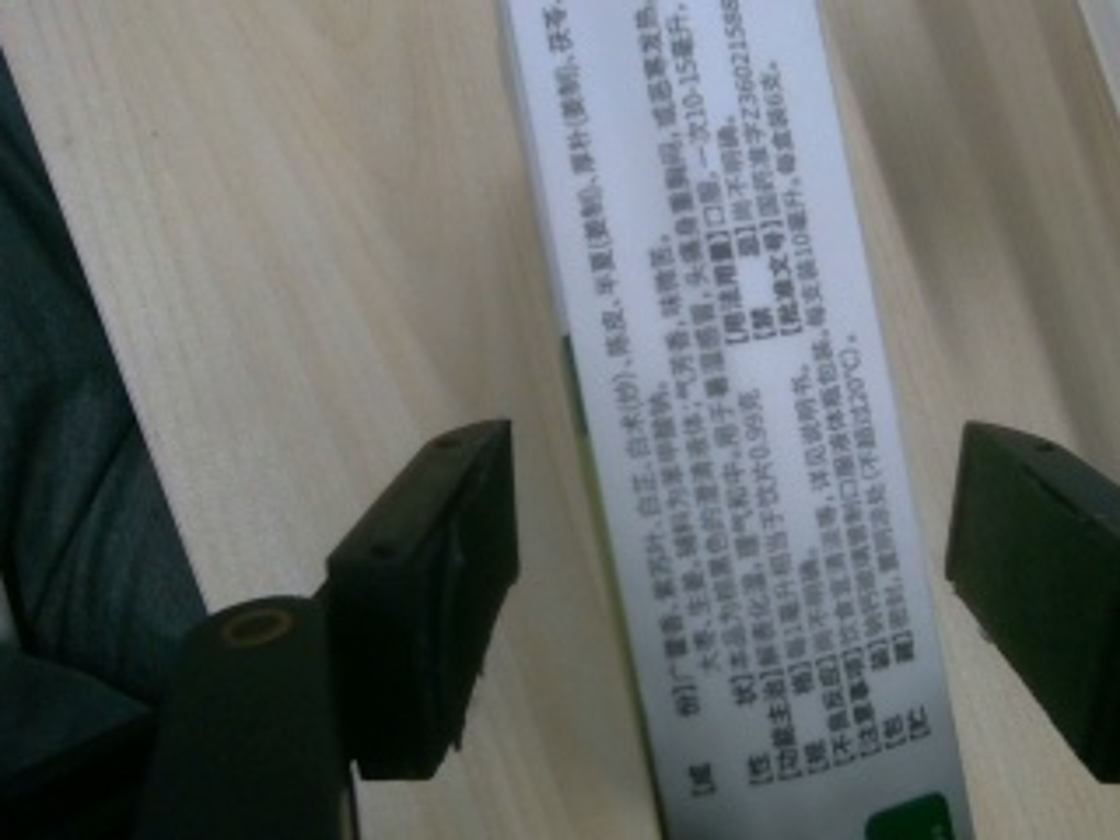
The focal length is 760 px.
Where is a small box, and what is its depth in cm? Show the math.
Pixel: (719, 351)
Edges: (593, 449), (891, 388)
Apparent size = √((891 - 593)² + (449 - 388)²) = 304 px
Real size ≈ 2.9 cm
Distance from the camera = focal length × real size / apparent size = 760 × 2.9 / 304 = 7.2 cm
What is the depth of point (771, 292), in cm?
7.1
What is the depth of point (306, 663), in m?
0.062
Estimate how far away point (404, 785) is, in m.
0.150
